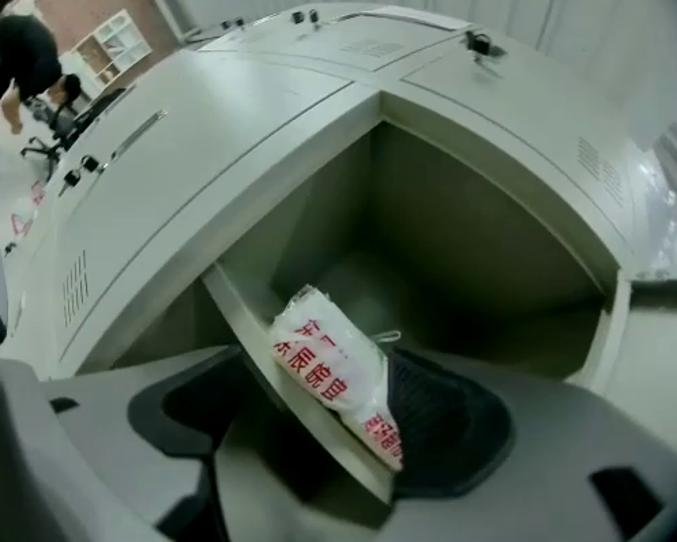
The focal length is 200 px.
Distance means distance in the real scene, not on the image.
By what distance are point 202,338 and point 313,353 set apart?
261mm

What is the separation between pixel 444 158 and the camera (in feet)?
0.545

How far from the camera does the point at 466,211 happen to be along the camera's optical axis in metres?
0.189

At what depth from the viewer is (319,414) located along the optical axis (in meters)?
0.129

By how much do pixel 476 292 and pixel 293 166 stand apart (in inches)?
12.29

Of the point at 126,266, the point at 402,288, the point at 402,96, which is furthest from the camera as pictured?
the point at 402,288

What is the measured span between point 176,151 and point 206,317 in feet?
0.700

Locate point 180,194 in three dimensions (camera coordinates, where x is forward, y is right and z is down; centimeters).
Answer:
(12.2, -12.1, -5.7)

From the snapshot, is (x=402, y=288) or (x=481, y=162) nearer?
(x=481, y=162)

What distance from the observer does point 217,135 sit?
0.138 m

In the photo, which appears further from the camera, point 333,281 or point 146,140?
point 333,281

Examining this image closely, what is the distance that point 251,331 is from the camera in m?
0.148

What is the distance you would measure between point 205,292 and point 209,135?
17.0 cm

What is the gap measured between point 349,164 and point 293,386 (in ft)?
0.799

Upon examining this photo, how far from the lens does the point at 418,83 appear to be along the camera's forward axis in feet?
0.461

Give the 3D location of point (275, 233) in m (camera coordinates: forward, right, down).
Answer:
(0.232, -0.074, -0.044)

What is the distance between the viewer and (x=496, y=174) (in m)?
0.128

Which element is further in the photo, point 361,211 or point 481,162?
point 361,211

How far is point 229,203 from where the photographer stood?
11.6 centimetres

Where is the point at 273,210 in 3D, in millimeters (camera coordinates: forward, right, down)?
(201, -68, -63)

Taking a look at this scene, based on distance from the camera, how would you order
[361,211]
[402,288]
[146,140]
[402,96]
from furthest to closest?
1. [402,288]
2. [361,211]
3. [146,140]
4. [402,96]

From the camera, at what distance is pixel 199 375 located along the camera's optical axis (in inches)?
2.10

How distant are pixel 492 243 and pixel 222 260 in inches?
10.79
